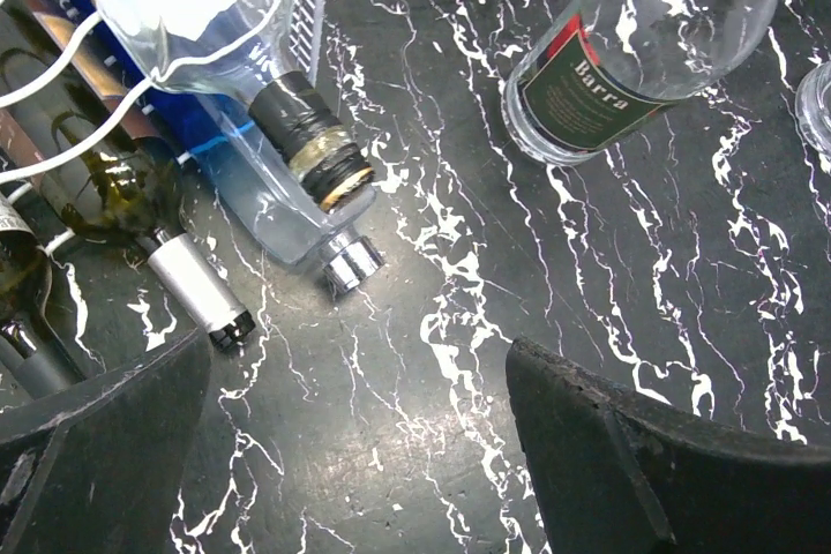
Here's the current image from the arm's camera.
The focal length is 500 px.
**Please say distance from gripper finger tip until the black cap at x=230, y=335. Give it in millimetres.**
155 millimeters

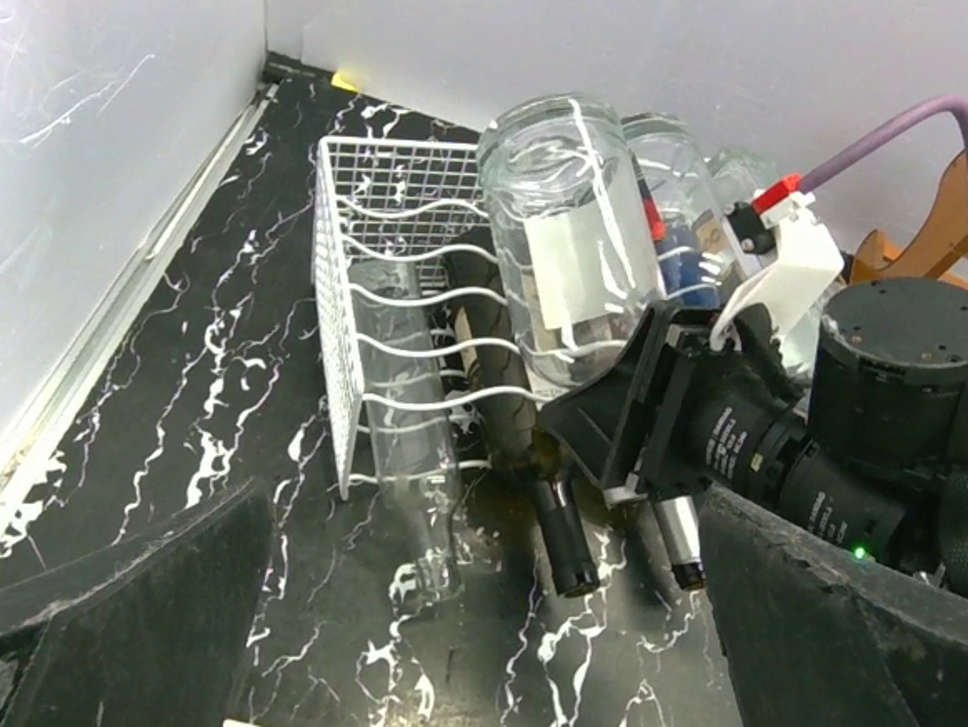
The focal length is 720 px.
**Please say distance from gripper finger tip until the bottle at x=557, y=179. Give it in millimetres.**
321 millimeters

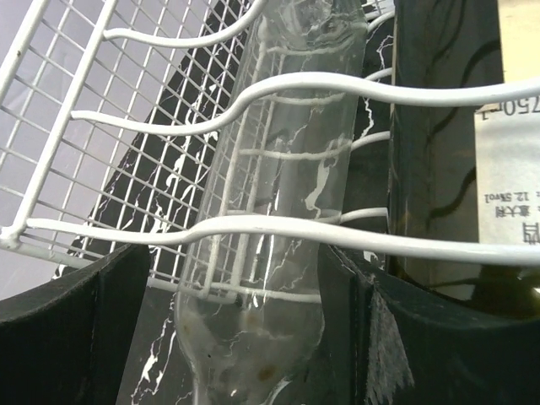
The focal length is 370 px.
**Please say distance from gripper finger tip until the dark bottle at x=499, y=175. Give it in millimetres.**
94 millimeters

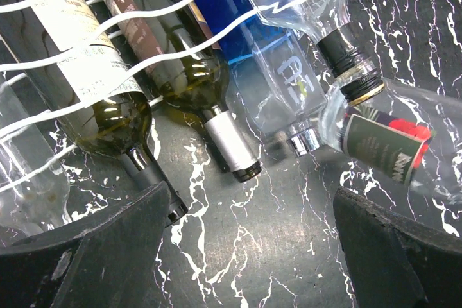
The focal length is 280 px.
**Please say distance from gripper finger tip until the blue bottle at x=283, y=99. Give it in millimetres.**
153 millimeters

